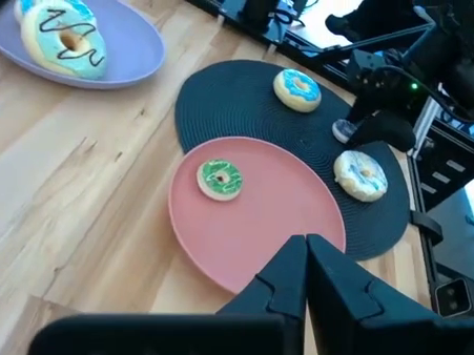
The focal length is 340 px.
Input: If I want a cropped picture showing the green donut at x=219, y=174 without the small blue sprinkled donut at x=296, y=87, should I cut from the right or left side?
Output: right
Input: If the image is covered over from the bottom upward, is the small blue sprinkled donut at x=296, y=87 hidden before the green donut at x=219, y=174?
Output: no
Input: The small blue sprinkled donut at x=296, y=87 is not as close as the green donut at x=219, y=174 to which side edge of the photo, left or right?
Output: left
